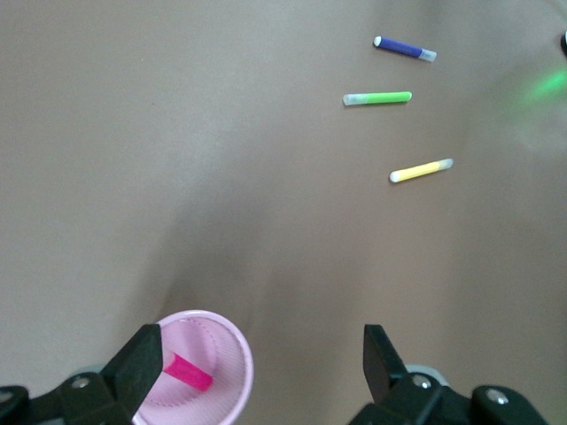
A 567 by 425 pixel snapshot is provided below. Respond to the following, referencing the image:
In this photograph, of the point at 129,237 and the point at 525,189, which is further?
the point at 525,189

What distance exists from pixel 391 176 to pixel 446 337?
23.8cm

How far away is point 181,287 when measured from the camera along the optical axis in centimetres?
35.3

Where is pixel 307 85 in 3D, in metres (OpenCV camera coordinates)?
(0.032, -0.189, 0.495)

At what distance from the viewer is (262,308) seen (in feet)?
1.249

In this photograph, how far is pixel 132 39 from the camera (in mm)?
407

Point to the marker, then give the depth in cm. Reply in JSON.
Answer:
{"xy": [188, 373], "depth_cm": 27.7}

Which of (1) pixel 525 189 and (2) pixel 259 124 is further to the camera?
(1) pixel 525 189

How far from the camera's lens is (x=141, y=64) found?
1.320 ft

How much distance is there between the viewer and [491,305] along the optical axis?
51.9 centimetres

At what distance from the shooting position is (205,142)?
16.07 inches

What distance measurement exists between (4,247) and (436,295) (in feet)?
1.651

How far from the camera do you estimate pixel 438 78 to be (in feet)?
2.040

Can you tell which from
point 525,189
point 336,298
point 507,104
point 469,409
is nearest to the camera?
point 469,409

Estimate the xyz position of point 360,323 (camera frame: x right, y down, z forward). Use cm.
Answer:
(9.2, 13.3, 42.3)

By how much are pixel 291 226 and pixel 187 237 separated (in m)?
0.124

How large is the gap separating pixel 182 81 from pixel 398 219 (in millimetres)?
342

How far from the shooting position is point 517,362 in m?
0.508
